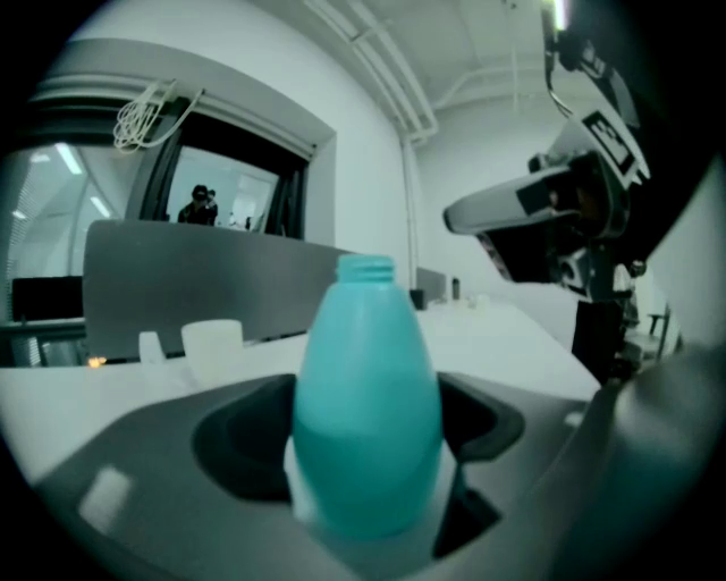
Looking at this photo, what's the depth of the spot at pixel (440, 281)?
Close to 1.42 meters.
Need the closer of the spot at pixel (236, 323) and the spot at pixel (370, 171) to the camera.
The spot at pixel (236, 323) is in front.
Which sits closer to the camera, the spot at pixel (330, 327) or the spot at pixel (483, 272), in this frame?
The spot at pixel (330, 327) is the nearer one.
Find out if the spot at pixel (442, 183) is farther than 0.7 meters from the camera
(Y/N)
Y
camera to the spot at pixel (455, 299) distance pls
Maybe 1.48 meters.
